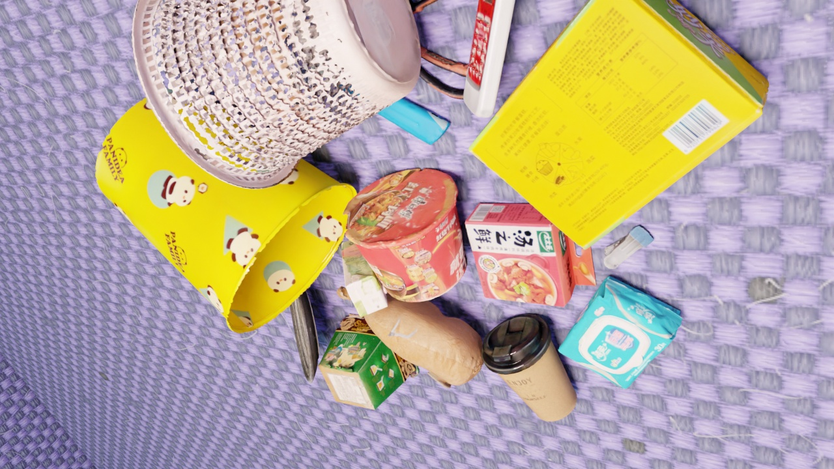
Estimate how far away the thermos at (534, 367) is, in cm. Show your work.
Edges: (509, 317), (551, 421)
Physical span across the line of sight ~ 14.3 cm
Apparent span = sqrt((551 - 509)**2 + (421 - 317)**2) = 112 px
Focal length ~ 600 px
Depth = focal length * physical span / apparent span = 600 * 14.3 / 112 = 76.6 cm
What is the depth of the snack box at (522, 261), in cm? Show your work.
Edges: (472, 253), (592, 253)
Physical span across the line of sight ~ 13.7 cm
Apparent span = 592 - 472 = 120 px
Depth = focal length * physical span / apparent span = 600 * 13.7 / 120 = 68.5 cm
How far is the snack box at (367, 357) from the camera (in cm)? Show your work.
Edges: (336, 329), (399, 386)
Physical span across the line of sight ~ 13.1 cm
Apparent span = sqrt((399 - 336)**2 + (386 - 329)**2) = 85 px
Depth = focal length * physical span / apparent span = 600 * 13.1 / 85 = 92.5 cm
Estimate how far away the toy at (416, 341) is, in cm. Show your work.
Edges: (371, 313), (472, 379)
Physical span across the line of sight ~ 16.1 cm
Apparent span = sqrt((472 - 371)**2 + (379 - 313)**2) = 121 px
Depth = focal length * physical span / apparent span = 600 * 16.1 / 121 = 79.8 cm
